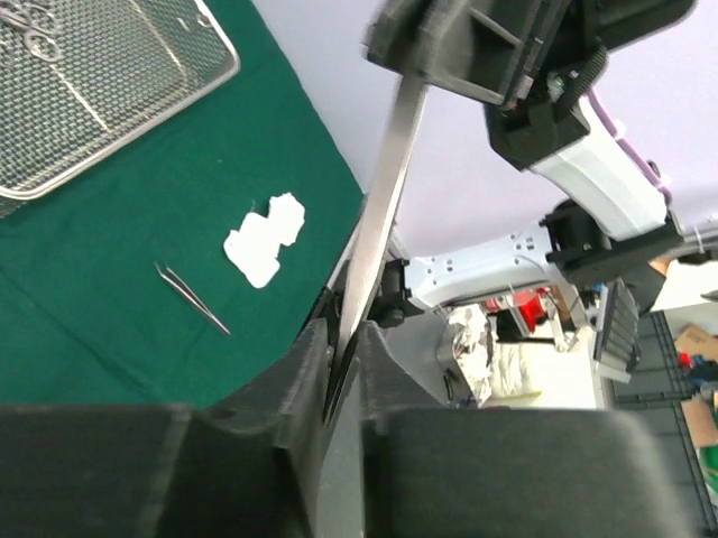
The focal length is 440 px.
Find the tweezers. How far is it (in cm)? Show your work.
Location: (168, 275)
Opposite edges: (154, 263), (227, 328)
Span in the image = √((227 − 154)² + (328 − 263)²) = 98 px
Real span ≈ 10.9 cm
Distance = focal length × real span / span in the image = 440 × 10.9 / 98 = 48.9 cm
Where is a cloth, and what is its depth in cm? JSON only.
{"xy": [95, 330], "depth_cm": 39.4}
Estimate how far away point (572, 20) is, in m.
0.253
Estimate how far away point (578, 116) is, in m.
0.304
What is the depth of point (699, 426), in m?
2.066
